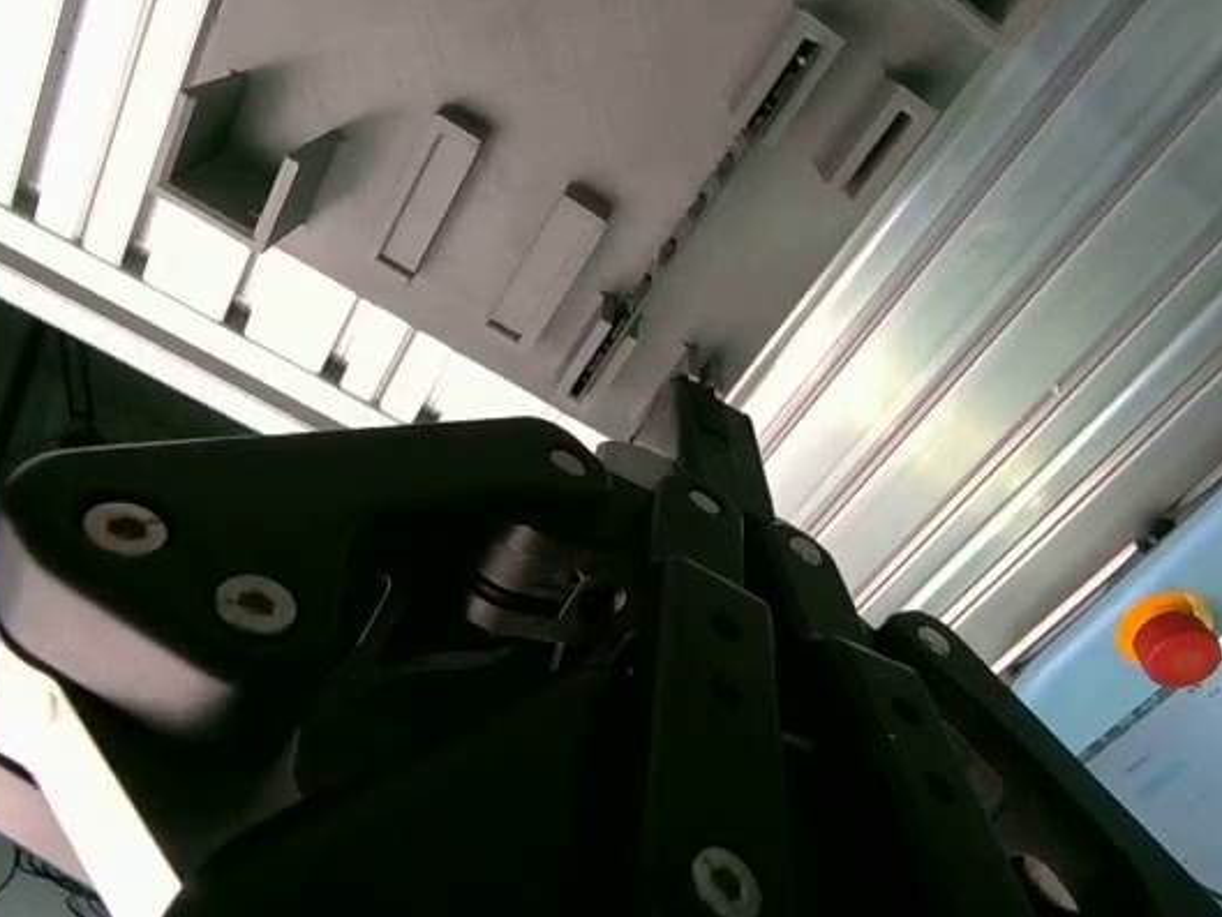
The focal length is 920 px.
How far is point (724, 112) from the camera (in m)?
0.293
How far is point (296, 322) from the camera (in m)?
0.345
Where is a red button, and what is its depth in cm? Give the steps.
Location: (1179, 652)
Edges: (1160, 614), (1195, 684)
Span in the image = sqrt((1195 - 1160)^2 + (684 - 614)^2) = 78 px
Actual span ≈ 3.0 cm
Depth = focal length * actual span / span in the image = 920 * 3.0 / 78 = 35.4 cm
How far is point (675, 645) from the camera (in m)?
0.089
